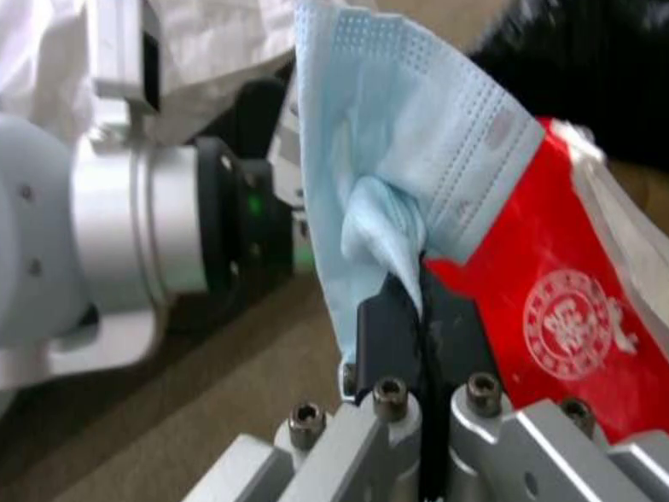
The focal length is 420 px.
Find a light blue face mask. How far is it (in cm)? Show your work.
Position in the image: (418, 148)
Opposite edges: (303, 181), (523, 170)
Apparent size = sqrt((523 - 303)^2 + (181 - 170)^2) = 220 px
True size: about 6.4 cm
Depth = focal length * true size / apparent size = 420 * 6.4 / 220 = 12.2 cm
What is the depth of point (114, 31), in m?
0.201
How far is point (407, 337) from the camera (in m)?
0.107
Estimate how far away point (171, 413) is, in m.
0.897
